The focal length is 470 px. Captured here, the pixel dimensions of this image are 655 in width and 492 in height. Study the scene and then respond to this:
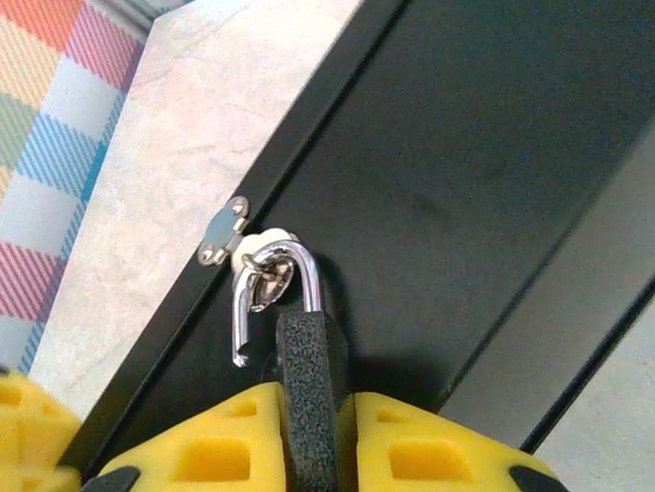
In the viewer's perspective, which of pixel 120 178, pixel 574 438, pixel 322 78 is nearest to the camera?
pixel 322 78

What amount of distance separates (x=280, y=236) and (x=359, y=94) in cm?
4.4

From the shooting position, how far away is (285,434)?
7.5 cm

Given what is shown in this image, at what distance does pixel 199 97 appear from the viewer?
20.40 inches

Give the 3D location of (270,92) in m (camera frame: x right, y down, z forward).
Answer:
(-0.054, -0.147, 0.445)

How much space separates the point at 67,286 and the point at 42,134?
0.693ft

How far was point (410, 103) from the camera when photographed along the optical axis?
116mm

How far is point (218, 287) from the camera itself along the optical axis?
5.24 inches

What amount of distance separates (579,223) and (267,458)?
0.226ft

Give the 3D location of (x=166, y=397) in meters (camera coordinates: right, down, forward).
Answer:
(-0.046, 0.043, 0.133)

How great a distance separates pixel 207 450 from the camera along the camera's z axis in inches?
2.82

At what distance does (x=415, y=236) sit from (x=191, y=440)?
6.1 centimetres

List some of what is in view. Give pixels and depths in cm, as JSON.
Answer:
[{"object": "padlock", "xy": [312, 393], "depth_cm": 7.4}]

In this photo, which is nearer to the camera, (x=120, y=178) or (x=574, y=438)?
(x=574, y=438)

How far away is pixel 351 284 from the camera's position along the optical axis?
110 mm

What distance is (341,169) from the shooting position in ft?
0.398

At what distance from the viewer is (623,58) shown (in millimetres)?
91

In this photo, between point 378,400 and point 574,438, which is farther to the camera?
point 574,438
